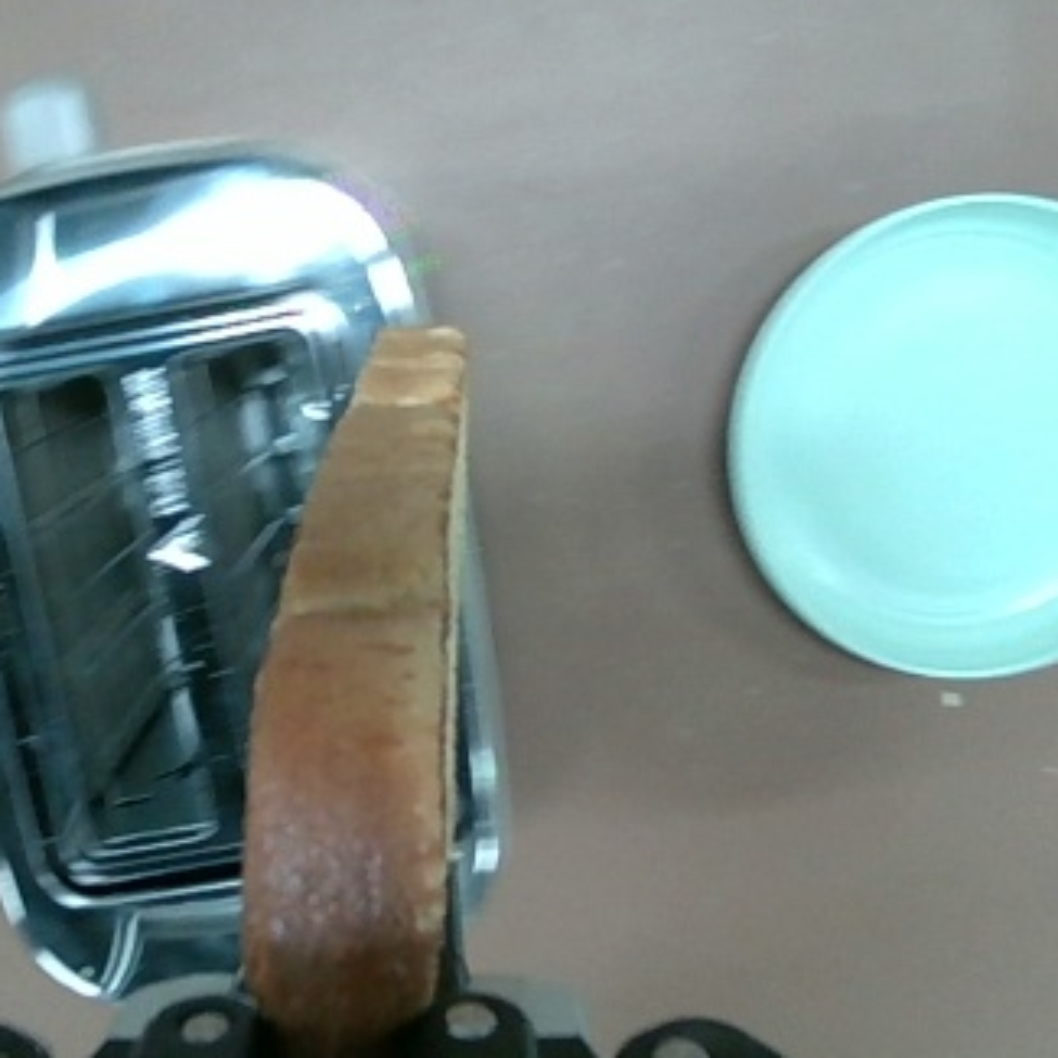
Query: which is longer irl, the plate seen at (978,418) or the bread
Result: The plate
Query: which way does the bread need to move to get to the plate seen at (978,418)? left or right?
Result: Right
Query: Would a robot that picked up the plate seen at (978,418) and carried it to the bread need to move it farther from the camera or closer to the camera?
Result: Closer
